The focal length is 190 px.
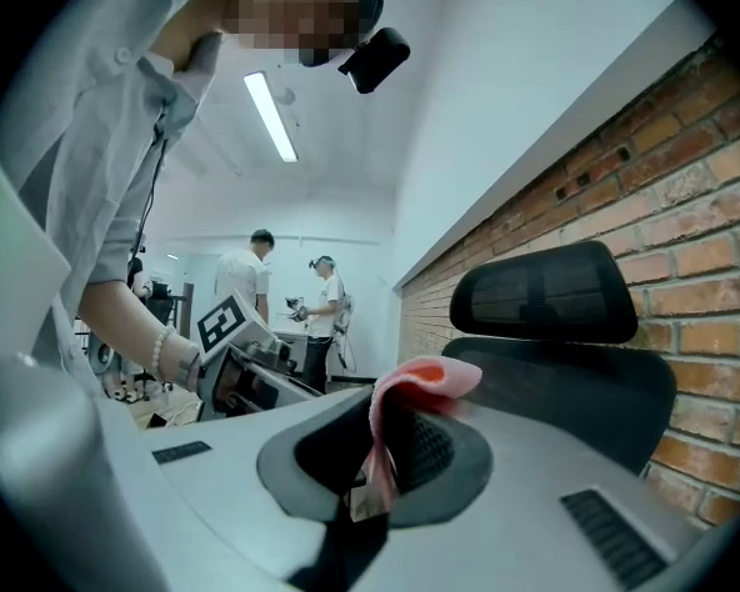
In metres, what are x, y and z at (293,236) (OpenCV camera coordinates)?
(-1.341, -1.025, 3.092)

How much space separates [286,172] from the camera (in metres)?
2.90

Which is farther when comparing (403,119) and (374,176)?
(374,176)

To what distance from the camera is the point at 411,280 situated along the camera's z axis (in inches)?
83.50

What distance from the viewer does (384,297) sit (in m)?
3.00

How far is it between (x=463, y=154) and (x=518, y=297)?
0.64 metres

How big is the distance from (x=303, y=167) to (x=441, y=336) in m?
3.35

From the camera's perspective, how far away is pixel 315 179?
3.04 m

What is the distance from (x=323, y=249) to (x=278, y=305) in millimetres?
1200

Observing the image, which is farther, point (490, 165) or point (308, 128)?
point (308, 128)

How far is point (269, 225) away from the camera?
3073mm

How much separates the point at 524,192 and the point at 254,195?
4102 millimetres

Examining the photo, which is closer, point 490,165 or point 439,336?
point 490,165

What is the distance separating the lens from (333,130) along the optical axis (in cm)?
201.3

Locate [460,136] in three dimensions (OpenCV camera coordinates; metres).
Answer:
(0.374, -0.669, 0.598)

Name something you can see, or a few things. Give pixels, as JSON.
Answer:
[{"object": "cloth", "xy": [409, 391]}]

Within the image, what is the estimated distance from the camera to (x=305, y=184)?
3.16 m

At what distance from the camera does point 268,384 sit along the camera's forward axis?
5.72 inches
